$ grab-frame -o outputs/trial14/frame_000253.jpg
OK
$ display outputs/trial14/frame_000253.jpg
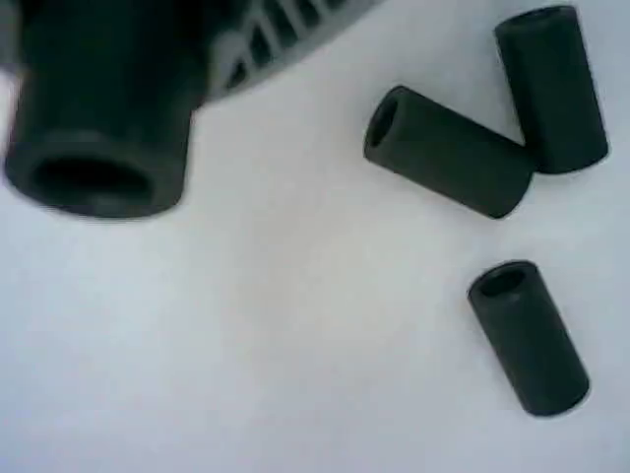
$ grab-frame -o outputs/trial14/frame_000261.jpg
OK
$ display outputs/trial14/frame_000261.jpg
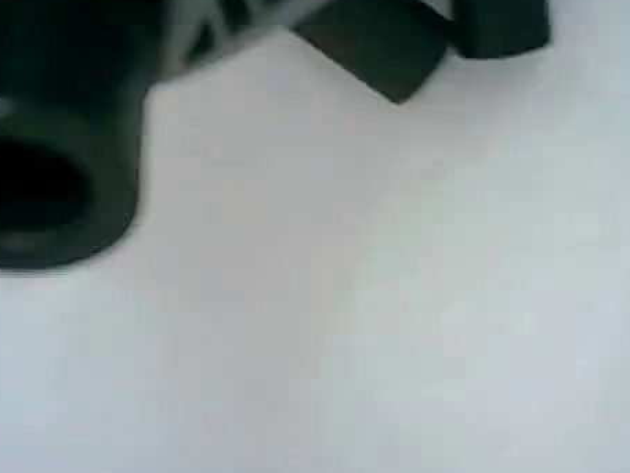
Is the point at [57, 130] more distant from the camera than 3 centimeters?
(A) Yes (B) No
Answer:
(A)
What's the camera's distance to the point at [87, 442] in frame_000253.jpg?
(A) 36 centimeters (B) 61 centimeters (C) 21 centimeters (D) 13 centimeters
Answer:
(C)
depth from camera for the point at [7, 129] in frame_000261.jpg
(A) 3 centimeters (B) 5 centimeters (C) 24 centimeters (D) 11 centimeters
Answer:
(B)
